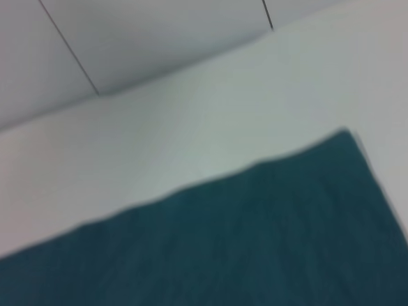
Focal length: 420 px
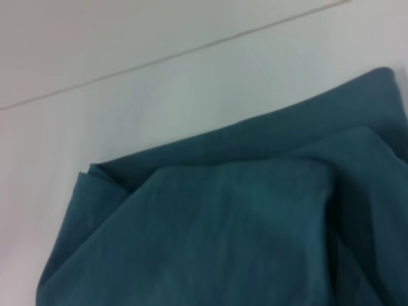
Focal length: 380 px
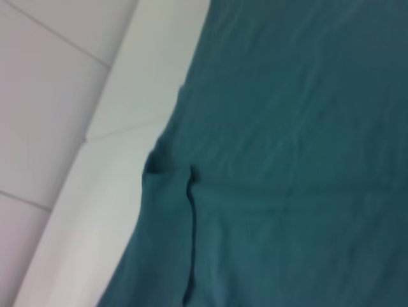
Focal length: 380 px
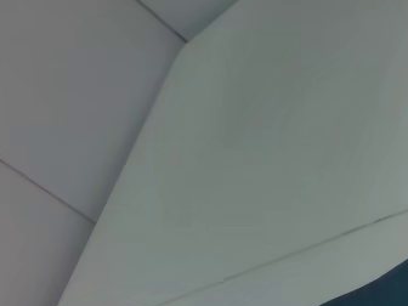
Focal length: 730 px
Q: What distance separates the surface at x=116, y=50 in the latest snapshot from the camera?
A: 46.7 inches from the camera.
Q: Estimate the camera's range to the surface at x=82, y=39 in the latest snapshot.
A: Somewhere near 45.3 inches.
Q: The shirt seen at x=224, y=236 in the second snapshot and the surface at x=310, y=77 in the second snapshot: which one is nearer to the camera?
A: The shirt seen at x=224, y=236 in the second snapshot is nearer the lens.
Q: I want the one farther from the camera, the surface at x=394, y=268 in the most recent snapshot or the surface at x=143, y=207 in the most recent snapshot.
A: The surface at x=143, y=207 in the most recent snapshot is deeper.
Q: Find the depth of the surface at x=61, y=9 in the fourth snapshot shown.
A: It's about 44.9 inches away.
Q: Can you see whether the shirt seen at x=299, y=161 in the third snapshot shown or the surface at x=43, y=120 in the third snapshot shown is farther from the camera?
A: The surface at x=43, y=120 in the third snapshot shown is more distant.
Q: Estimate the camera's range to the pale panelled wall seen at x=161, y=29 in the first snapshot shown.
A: Close to 32.6 inches.
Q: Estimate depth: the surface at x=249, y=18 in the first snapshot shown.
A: It's 31.7 inches away.
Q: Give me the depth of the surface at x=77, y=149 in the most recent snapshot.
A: Looks like 42.9 inches.
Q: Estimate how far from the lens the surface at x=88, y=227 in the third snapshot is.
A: Close to 26.8 inches.
